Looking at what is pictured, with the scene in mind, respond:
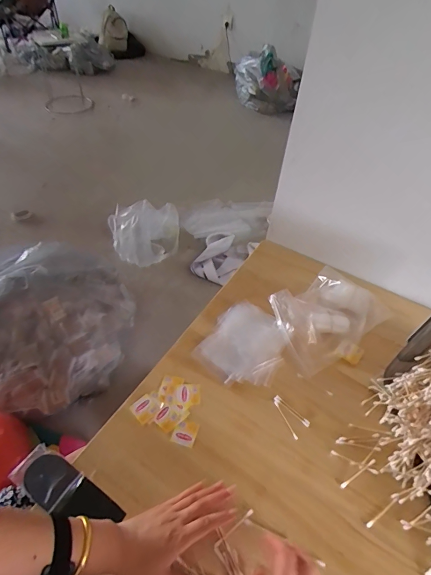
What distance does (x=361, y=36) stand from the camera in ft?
2.072

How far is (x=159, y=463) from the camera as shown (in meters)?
0.571

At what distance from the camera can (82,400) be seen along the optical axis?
111.4cm

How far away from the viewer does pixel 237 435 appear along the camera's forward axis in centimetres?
60.1

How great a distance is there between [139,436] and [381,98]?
791 millimetres

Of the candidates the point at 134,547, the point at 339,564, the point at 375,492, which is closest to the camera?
the point at 134,547

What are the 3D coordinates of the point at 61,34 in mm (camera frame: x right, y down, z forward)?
(-901, -1477, 2054)

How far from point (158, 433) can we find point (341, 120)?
71.2 cm

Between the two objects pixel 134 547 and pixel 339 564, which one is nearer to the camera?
pixel 134 547

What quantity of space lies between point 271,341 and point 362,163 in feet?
1.472

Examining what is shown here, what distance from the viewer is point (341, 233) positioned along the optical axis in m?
0.872

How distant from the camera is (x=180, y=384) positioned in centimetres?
65.6

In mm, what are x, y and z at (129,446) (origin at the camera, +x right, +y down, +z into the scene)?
(-143, 263, 584)

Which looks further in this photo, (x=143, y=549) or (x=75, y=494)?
(x=75, y=494)

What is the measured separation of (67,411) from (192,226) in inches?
38.90

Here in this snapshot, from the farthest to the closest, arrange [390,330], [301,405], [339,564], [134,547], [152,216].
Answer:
1. [152,216]
2. [390,330]
3. [301,405]
4. [339,564]
5. [134,547]

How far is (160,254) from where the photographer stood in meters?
1.598

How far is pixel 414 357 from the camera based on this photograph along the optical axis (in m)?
0.601

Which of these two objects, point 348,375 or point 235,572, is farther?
point 348,375

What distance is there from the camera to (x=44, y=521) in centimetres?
39.8

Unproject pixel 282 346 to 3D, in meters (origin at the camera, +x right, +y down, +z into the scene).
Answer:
(0.133, 0.117, 0.700)

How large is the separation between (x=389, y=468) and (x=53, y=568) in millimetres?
492

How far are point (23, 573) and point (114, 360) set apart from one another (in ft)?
2.847
